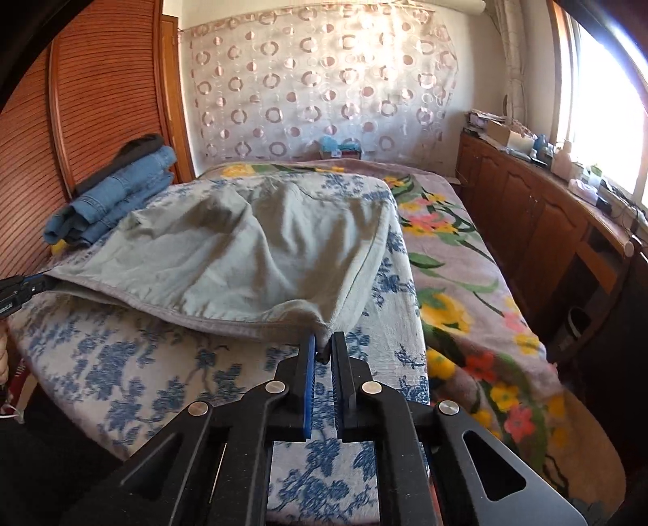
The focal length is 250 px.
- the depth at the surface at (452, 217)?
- Depth: 886 millimeters.
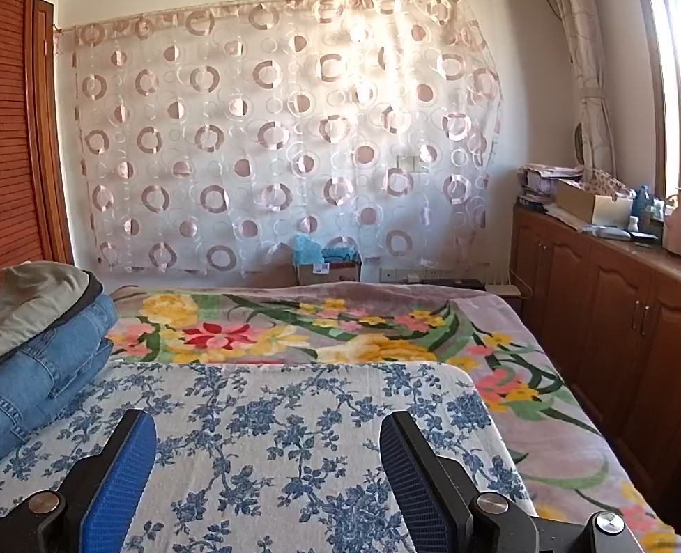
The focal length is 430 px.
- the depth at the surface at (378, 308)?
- Depth: 1432 millimeters.
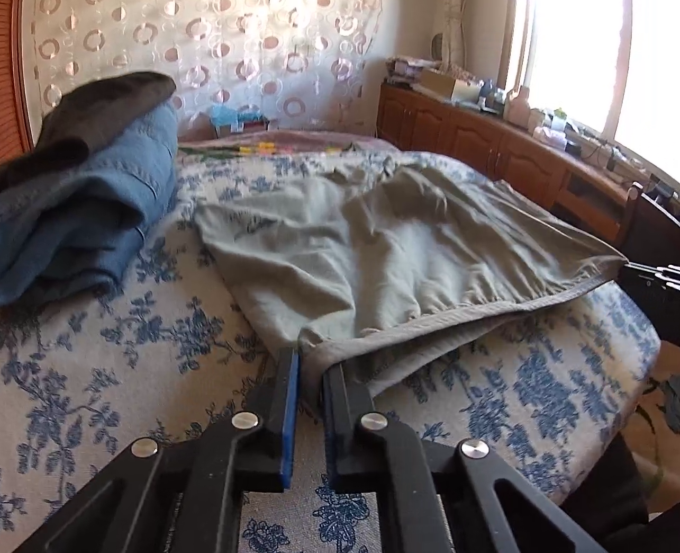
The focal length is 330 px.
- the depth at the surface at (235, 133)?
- Depth: 1687 millimeters.
